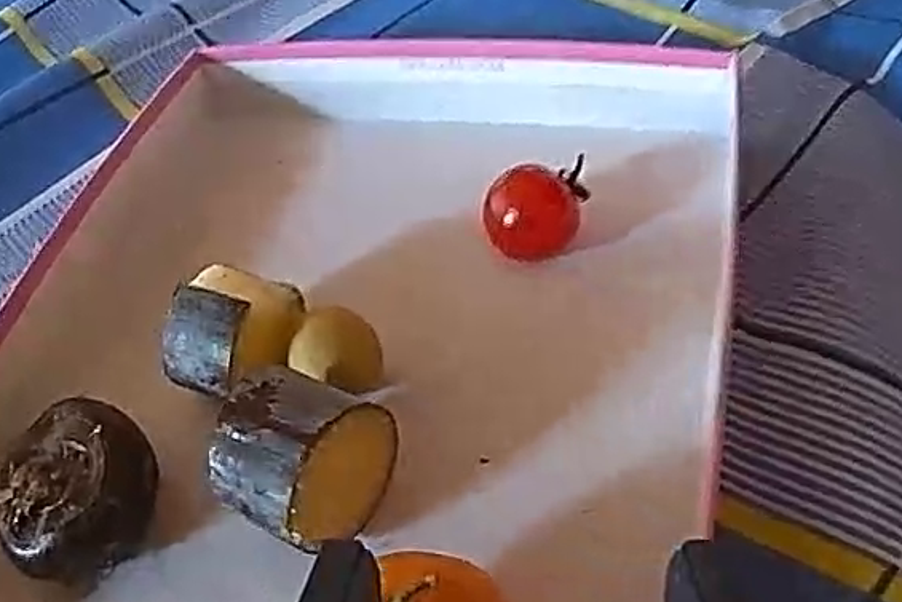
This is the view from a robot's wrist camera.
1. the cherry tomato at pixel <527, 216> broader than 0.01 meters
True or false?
true
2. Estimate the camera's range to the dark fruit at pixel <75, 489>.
roughly 0.204 meters
